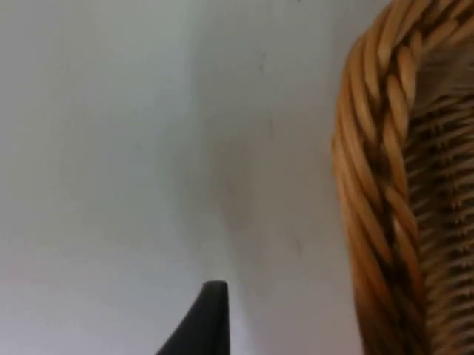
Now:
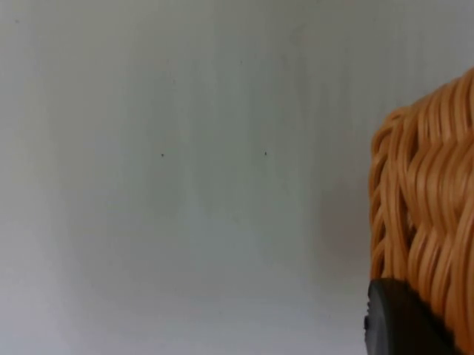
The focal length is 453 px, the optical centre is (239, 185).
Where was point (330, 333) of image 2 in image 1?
out of view
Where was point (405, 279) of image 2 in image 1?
moved
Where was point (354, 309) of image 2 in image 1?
out of view
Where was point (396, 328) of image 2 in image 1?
on the gripper
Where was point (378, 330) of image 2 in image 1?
on the gripper
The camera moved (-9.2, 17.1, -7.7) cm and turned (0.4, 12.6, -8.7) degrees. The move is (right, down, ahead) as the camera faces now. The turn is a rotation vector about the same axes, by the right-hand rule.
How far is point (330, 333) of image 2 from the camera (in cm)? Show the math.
Same point in image 1: out of view, so can't triangulate
Depth by eye ≈ 26.7 cm
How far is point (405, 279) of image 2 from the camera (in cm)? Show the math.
Same point in image 1: it moved, so can't triangulate
Depth by eye ≈ 13.0 cm
